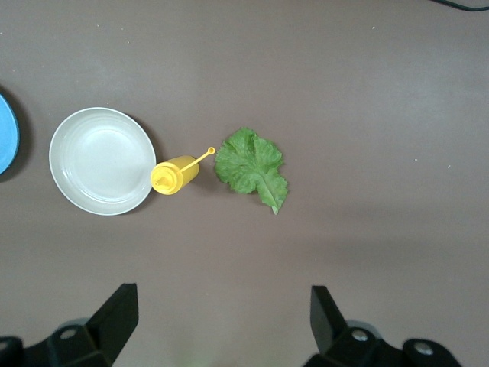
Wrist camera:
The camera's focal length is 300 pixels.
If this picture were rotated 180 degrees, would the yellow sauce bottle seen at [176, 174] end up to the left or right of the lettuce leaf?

Right.

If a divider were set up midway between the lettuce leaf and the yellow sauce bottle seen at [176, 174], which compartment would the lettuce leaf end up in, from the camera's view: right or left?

Right.

